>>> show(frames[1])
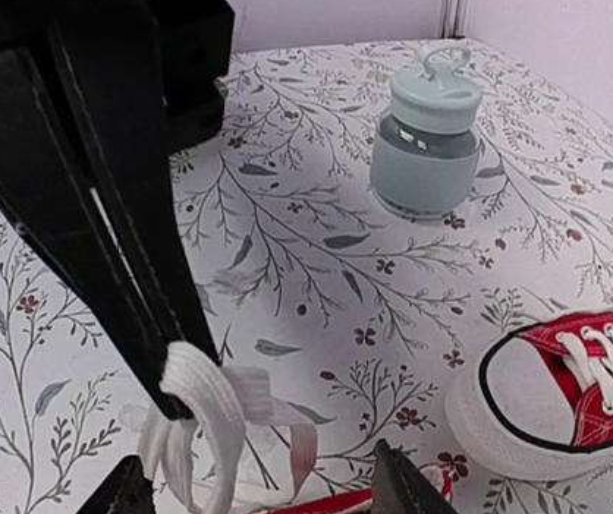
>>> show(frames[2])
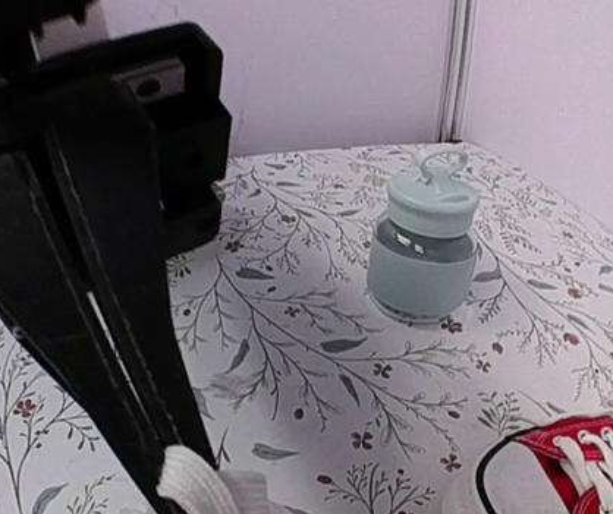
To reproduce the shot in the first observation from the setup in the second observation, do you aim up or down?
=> down
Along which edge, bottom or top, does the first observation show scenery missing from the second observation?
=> bottom
